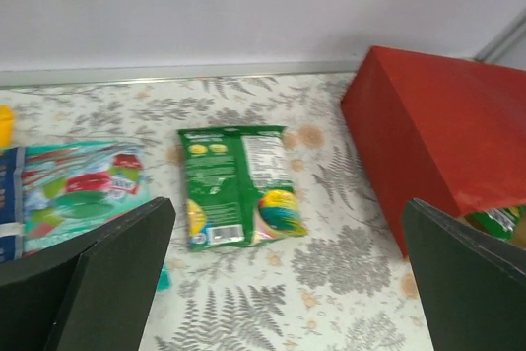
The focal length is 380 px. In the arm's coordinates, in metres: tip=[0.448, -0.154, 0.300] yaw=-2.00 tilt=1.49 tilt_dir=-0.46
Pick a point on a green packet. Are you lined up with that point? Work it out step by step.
Green packet: at (241, 204)
Spot straight below the gripper: (186, 334)
Offset right in the picture ≈ 0.037 m
Offset up in the picture ≈ 0.133 m
Picture right, in the arm's axes = (cos(yaw), sin(yaw)) = (cos(-2.00), sin(-2.00)) = (-0.416, -0.909)
Picture up, in the arm's axes = (-sin(yaw), cos(yaw)) = (0.909, -0.416)
Move = offset right × picture right + offset up × picture up = 0.037 × (-0.416, -0.909) + 0.133 × (0.909, -0.416) = (0.106, -0.089) m
Goal = tip + move = (0.448, -0.154) + (0.106, -0.089) = (0.554, -0.243) m
Distance to move = √(0.106² + (-0.089)²) = 0.138 m
Lined up (within 0.02 m)? 0.138 ≥ 0.02, so no
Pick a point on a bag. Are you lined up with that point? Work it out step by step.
Bag: at (465, 137)
Spot straight below the gripper: (186, 334)
Offset right in the picture ≈ 0.273 m
Offset up in the picture ≈ 0.210 m
Picture right, in the arm's axes = (cos(yaw), sin(yaw)) = (cos(-2.00), sin(-2.00)) = (-0.416, -0.909)
Picture up, in the arm's axes = (-sin(yaw), cos(yaw)) = (0.909, -0.416)
Move = offset right × picture right + offset up × picture up = 0.273 × (-0.416, -0.909) + 0.210 × (0.909, -0.416) = (0.077, -0.336) m
Goal = tip + move = (0.448, -0.154) + (0.077, -0.336) = (0.525, -0.490) m
Distance to move = √(0.077² + (-0.336)²) = 0.345 m
Lined up (within 0.02 m)? 0.345 ≥ 0.02, so no
